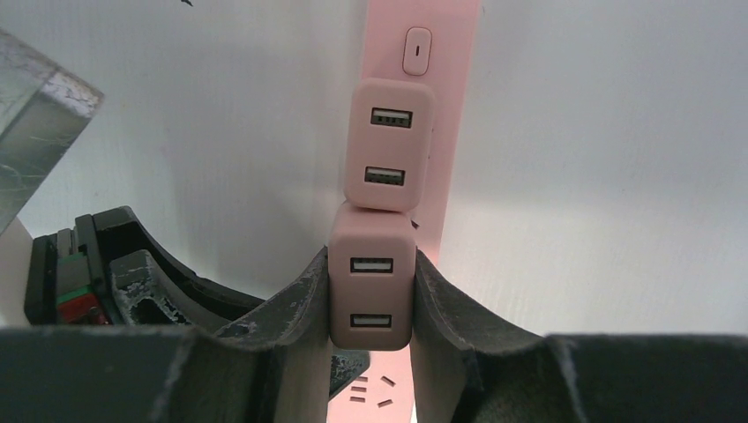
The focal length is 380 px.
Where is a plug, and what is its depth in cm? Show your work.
Position in the image: (391, 125)
Opposite edges: (380, 209), (396, 81)
Size in the image = √((396 - 380)² + (209 - 81)²) = 129 px
True size ≈ 4.1 cm
Depth = focal length · true size / size in the image = 380 · 4.1 / 129 = 12.1 cm
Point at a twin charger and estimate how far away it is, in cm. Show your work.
Position in the image: (372, 238)
Opposite edges: (363, 349), (391, 80)
Size in the image = √((391 - 363)² + (349 - 80)²) = 270 px
True size ≈ 8.4 cm
Depth = focal length · true size / size in the image = 380 · 8.4 / 270 = 11.8 cm
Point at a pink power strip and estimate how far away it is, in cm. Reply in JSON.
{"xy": [443, 17], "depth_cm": 14.4}
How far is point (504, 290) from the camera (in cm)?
20.8
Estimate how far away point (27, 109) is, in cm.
8.3
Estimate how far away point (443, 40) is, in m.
0.146
